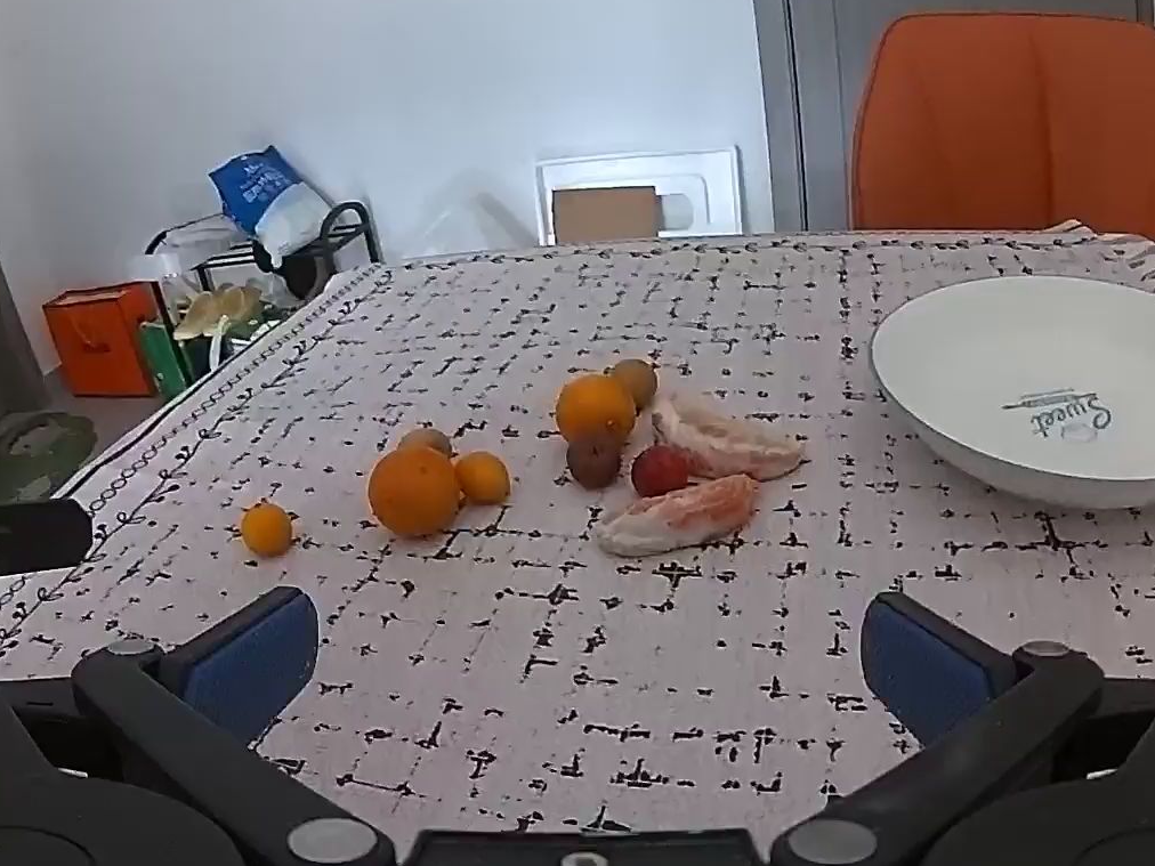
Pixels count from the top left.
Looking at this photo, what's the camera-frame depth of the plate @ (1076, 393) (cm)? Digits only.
39

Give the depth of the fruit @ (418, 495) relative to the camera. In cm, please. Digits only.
37

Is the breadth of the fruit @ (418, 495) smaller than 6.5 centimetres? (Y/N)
Y

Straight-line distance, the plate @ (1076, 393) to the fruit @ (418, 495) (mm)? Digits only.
332

